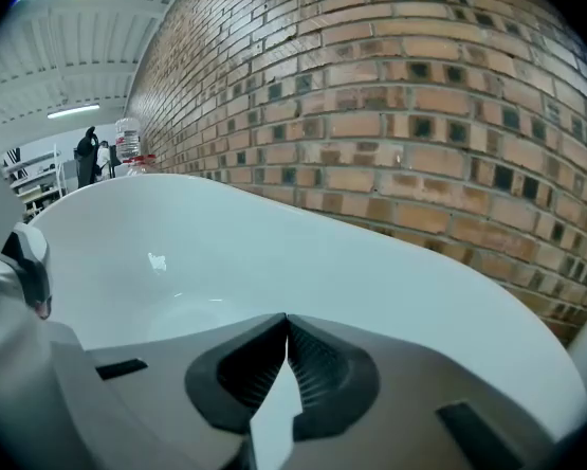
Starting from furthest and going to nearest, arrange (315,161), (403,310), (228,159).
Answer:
(228,159), (315,161), (403,310)

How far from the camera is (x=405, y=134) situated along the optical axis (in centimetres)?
24.8

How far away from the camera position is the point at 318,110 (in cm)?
31.8

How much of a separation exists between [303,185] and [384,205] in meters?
0.206

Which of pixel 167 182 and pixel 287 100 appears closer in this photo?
pixel 287 100

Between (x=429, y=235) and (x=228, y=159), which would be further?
(x=228, y=159)

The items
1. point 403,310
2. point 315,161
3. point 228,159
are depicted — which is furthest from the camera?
point 228,159

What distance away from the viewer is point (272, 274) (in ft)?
1.492

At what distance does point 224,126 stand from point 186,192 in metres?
0.309

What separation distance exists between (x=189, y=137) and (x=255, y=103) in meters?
0.482

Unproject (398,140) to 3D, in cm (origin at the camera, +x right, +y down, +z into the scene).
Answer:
(20.8, -18.6, 26.0)

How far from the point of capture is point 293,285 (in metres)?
0.423

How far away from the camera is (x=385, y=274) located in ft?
0.988

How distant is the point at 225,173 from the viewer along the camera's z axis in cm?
56.6

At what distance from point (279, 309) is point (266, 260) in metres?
0.151

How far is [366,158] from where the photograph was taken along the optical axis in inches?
12.07

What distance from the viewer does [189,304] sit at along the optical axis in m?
0.534

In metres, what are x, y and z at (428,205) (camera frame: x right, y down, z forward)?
(0.273, -0.058, 0.268)

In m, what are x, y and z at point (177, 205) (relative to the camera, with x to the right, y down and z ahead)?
(-0.487, -0.124, 0.572)

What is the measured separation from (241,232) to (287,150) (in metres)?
0.281

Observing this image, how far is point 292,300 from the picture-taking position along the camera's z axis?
42.7cm

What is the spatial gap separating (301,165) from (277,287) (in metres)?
0.342

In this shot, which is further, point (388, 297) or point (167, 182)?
point (167, 182)
